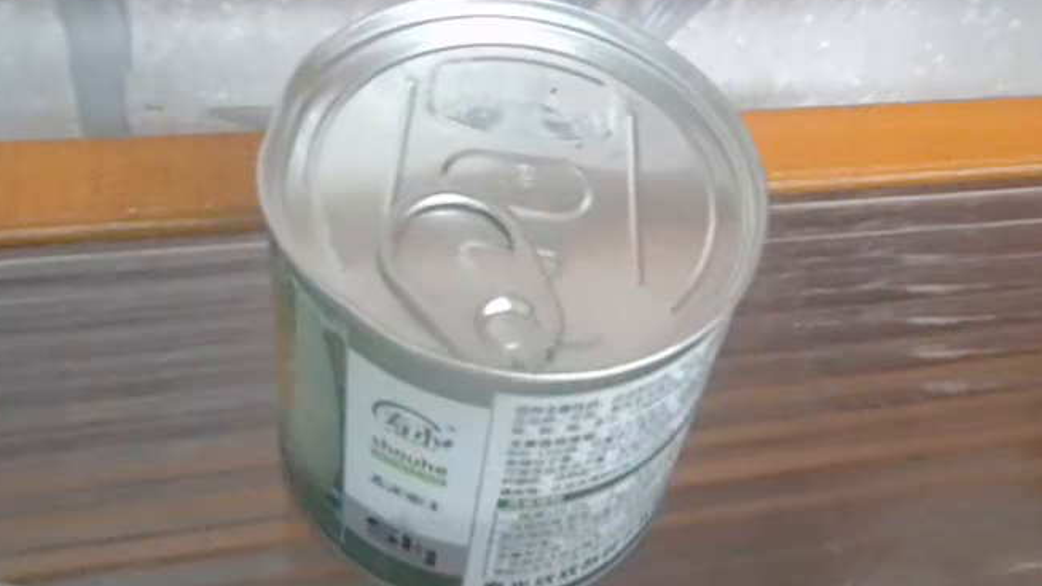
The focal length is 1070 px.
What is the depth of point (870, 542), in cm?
19.9
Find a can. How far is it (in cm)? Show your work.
Location: (512, 175)
Opposite edges: (364, 569), (585, 11)
Apparent size = √((585 - 364)² + (569 - 11)²) = 600 px
Actual size ≈ 9.5 cm
Depth = focal length × actual size / apparent size = 1070 × 9.5 / 600 = 16.9 cm
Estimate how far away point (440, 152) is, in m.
0.161
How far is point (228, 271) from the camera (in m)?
0.217
